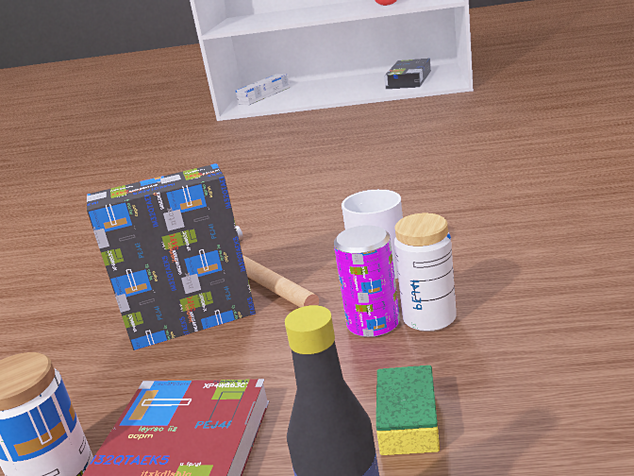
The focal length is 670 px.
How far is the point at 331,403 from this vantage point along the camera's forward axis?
43.4 cm

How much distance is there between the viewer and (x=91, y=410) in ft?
2.484

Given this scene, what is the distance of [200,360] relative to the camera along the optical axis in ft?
2.662

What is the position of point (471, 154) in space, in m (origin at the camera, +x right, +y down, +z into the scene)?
(0.305, -0.165, 1.303)

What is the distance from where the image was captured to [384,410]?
62.3cm

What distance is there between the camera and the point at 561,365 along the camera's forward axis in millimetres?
694

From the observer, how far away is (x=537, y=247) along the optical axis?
0.928 meters

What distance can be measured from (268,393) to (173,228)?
0.755 feet

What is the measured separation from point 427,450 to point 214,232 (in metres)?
0.373

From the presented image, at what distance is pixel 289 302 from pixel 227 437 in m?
0.287

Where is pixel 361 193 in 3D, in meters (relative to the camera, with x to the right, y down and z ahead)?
(0.063, -0.063, 0.934)

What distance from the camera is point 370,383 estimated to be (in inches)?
28.31

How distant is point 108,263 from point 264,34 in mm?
1379

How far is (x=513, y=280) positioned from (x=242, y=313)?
358 millimetres

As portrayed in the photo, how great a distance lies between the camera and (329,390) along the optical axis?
0.432m

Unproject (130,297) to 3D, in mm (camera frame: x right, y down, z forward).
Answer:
(-227, 72, 825)

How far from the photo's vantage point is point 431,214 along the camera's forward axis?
30.38 inches
